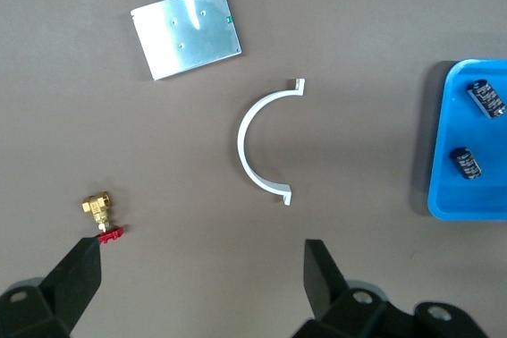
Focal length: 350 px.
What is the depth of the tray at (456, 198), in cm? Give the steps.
True size ≈ 26.2 cm
Opposite edges: (467, 60), (467, 219)
Apparent size = 219 - 60 = 159 px
Distance = focal length * true size / apparent size = 350 * 26.2 / 159 = 57.7 cm
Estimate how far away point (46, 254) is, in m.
0.560
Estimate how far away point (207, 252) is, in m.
0.581
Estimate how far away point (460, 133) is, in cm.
57.2
